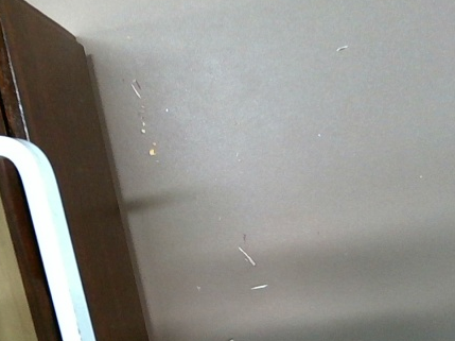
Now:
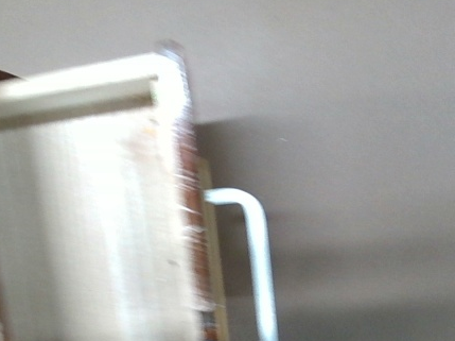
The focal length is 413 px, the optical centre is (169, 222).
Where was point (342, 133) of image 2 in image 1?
[437, 24]
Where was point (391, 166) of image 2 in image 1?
out of view
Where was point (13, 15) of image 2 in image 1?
out of view
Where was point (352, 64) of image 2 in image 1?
out of view
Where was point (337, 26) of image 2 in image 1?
out of view
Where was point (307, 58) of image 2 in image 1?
out of view
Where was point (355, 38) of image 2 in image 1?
out of view
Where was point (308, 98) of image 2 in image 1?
out of view
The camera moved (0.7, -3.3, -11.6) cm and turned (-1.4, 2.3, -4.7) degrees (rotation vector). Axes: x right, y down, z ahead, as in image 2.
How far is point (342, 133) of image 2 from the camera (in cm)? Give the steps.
In image 1: (437, 24)
Lens distortion: small
Corrected for the turn = (437, 24) rotated by (1.4, -2.3, 4.7) degrees = (432, 38)
Disparity in y = 38 - 133 = -95 px
Pixels from centre = 38 - 222 = -184 px
Depth = (focal length * move down - pixels from centre * move ahead) / disparity = (413 * (-3.3) - (-184) * (-11.6)) / (-95) = (-1362.9 - 2134.4) / (-95) = -3497.3 / (-95) = 36.8 cm
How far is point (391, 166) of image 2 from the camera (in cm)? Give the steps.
In image 1: out of view, so can't triangulate
Depth by eye ~ 36.3 cm
